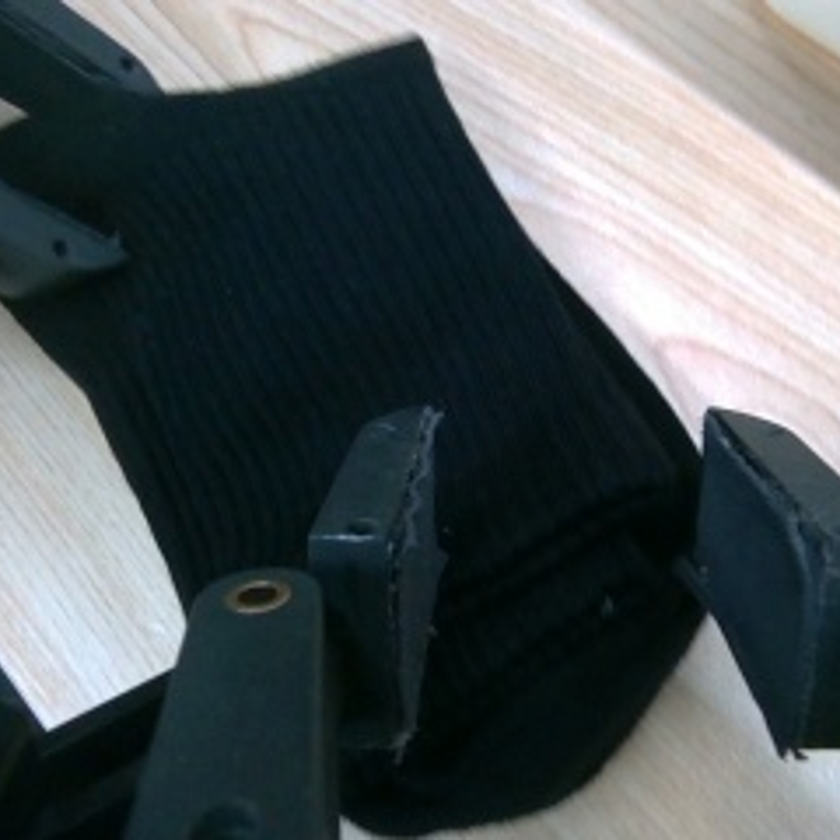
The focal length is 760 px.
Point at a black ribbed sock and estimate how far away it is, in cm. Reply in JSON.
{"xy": [337, 292], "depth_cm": 13.4}
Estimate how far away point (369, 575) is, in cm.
6.8
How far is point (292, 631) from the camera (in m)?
0.063
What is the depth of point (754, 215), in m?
0.153
